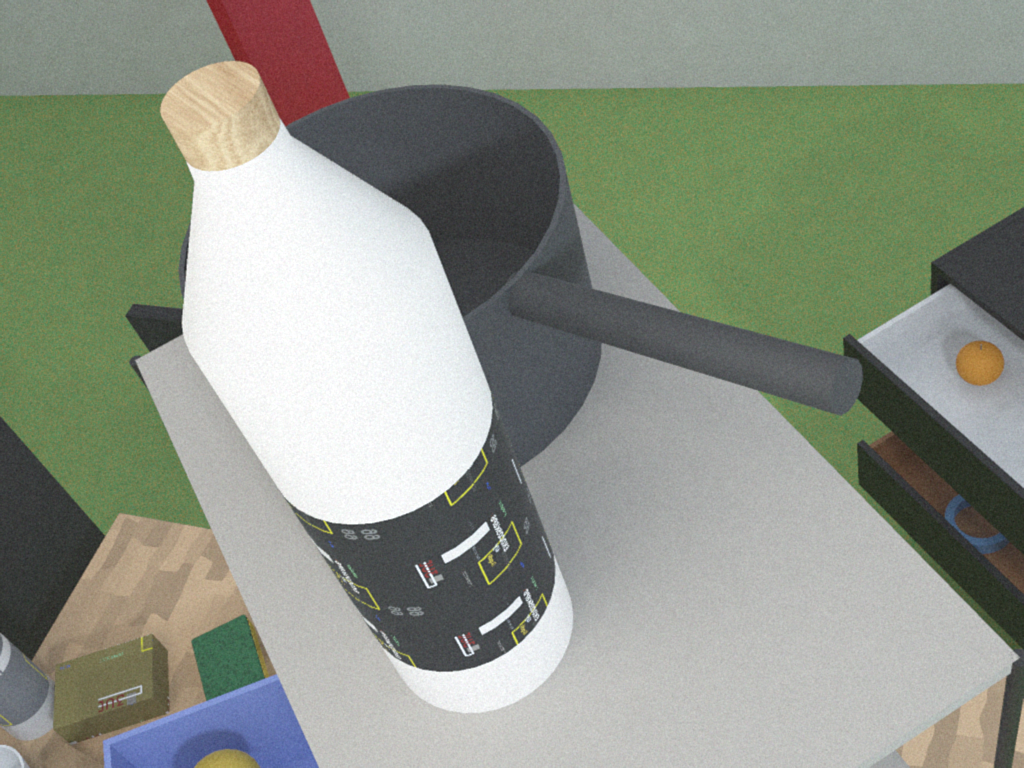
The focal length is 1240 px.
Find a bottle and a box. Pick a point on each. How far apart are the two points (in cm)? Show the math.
Bottle: pixel (364, 399), depth ≈ 39.4 cm
Box: pixel (111, 689), depth ≈ 145.2 cm
Gap in the image plane ≈ 55.0 cm
Depth gap = 145.2 - 39.4 = 105.8 cm
Total distance = √(gap in the image plane² + depth gap²) = √(55.0² + 105.8²) = 119.2 cm
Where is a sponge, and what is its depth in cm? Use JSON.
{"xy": [229, 657], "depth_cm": 146.0}
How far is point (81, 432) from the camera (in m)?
2.94
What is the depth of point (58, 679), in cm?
147.9
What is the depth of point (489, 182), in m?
0.71
